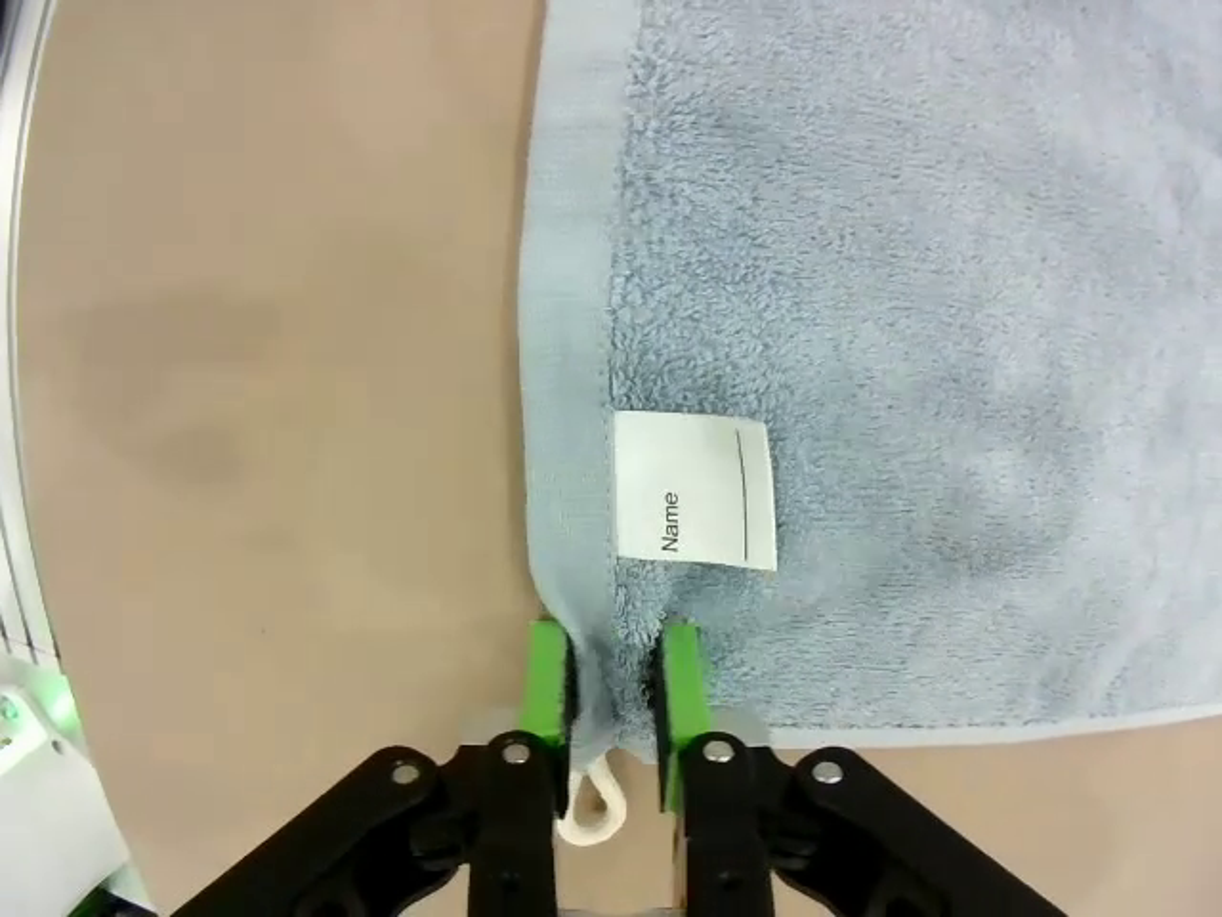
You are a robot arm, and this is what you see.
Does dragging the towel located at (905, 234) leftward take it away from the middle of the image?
no

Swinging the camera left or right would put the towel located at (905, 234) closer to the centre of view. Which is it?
right

